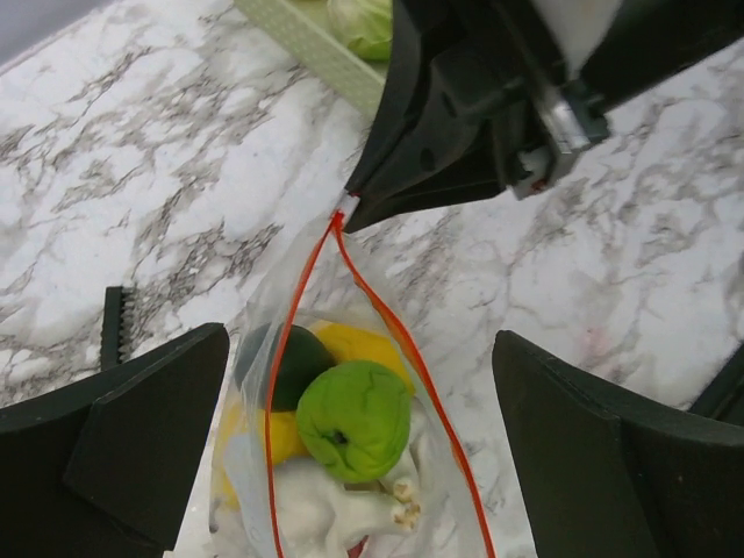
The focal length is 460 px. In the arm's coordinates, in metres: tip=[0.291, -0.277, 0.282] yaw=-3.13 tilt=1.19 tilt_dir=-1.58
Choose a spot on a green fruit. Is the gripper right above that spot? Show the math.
Green fruit: pixel (355, 407)
Going straight down, the gripper lands at: (356, 380)
Error right in the image ~ -0.001 m
Error up in the image ~ -0.015 m
Image right, in the arm's axes = (cos(yaw), sin(yaw)) = (cos(-3.13), sin(-3.13)) = (-1.000, -0.012)
Image up, in the arm's axes = (-sin(yaw), cos(yaw)) = (0.012, -1.000)
Move = error right * image right + error up * image up = -0.001 * (-1.000, -0.012) + (-0.015) * (0.012, -1.000) = (0.001, 0.015) m
New position = tip + move = (0.291, -0.277) + (0.001, 0.015) = (0.292, -0.262) m
Length of the move = sqrt(0.001**2 + 0.015**2) = 0.015 m
Lined up (within 0.02 m)? 0.015 < 0.02, so yes
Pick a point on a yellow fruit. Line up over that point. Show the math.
Yellow fruit: pixel (350, 343)
Going straight down, the gripper lands at: (356, 380)
Error right in the image ~ -0.005 m
Error up in the image ~ 0.033 m
Image right, in the arm's axes = (cos(yaw), sin(yaw)) = (cos(-3.13), sin(-3.13)) = (-1.000, -0.012)
Image up, in the arm's axes = (-sin(yaw), cos(yaw)) = (0.012, -1.000)
Move = error right * image right + error up * image up = -0.005 * (-1.000, -0.012) + 0.033 * (0.012, -1.000) = (0.005, -0.033) m
New position = tip + move = (0.291, -0.277) + (0.005, -0.033) = (0.296, -0.310) m
Length of the move = sqrt(0.005**2 + (-0.033)**2) = 0.033 m
Lined up before moving (within 0.02 m)? 0.033 >= 0.02, so no
